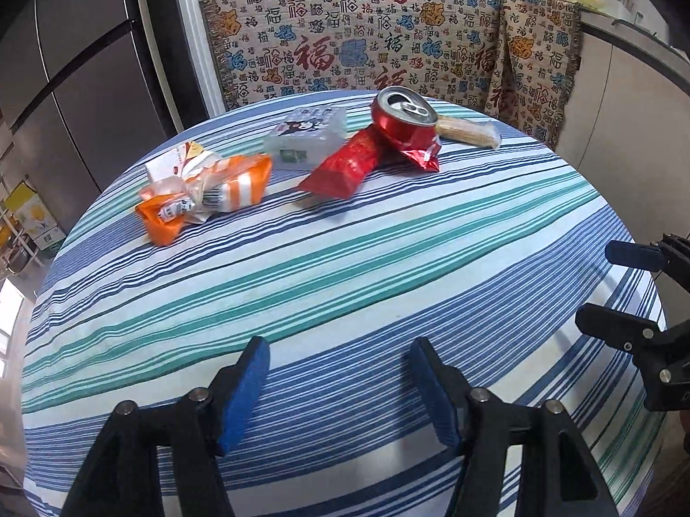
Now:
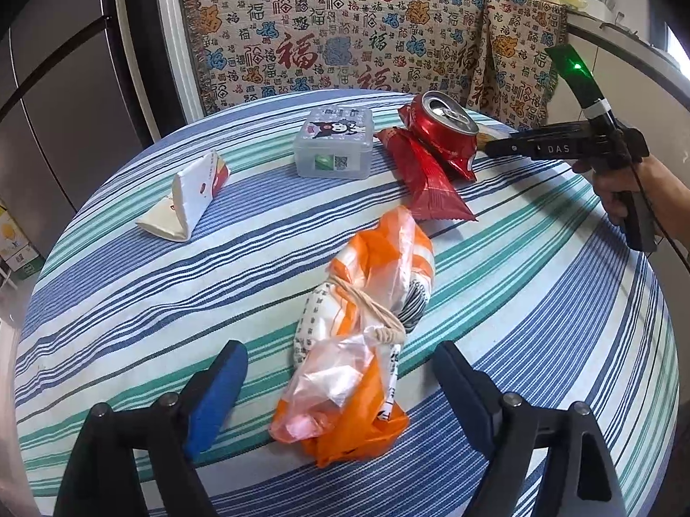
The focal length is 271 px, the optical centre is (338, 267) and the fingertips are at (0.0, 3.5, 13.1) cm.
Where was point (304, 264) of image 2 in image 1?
[248, 238]
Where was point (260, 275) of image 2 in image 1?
[215, 245]
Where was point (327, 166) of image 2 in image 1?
[291, 159]
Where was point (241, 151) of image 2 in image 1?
[235, 147]
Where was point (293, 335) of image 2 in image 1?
[222, 291]
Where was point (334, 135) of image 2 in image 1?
[297, 132]
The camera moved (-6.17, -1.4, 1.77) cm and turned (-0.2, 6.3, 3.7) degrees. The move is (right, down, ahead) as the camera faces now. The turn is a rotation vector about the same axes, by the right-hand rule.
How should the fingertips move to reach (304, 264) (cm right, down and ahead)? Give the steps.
In image 1: (248, 238)
Lens distortion: small
Without the rotation = (248, 238) rotated by (0.2, -6.3, -3.7) degrees = (212, 243)
Shift in x = 212 - 304 = -92 px
Pixels from centre = 212 - 338 = -126 px
Depth = (focal length * move right - pixels from centre * move ahead) / shift = (271 * (-6.17) - (-126) * 1.77) / (-92) = (-1672.07 - (-223.02)) / (-92) = -1449.05 / (-92) = 15.8 cm
Right of the camera = (x - centre x) * depth / focal length = (304 - 338) * 15.8 / 271 = -2.0 cm
Down from the camera = (y - centre y) * depth / focal length = (264 - 267) * 15.8 / 271 = -0.2 cm
From the fingertips = (right, down, depth) - fingertips = (-2.0, -0.2, 15.8) - (0.0, 3.5, 13.1) = (-2.0, -3.7, 2.7) cm
Between the fingers? no
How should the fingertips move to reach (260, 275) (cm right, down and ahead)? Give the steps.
In image 1: (215, 245)
Lens distortion: too large to triangulate
Depth ~ 14.6 cm
Right of the camera = (x - centre x) * depth / focal length = (260 - 338) * 14.6 / 271 = -4.2 cm
Down from the camera = (y - centre y) * depth / focal length = (275 - 267) * 14.6 / 271 = 0.4 cm
From the fingertips = (right, down, depth) - fingertips = (-4.2, 0.4, 14.6) - (0.0, 3.5, 13.1) = (-4.2, -3.1, 1.5) cm
Between the fingers? no
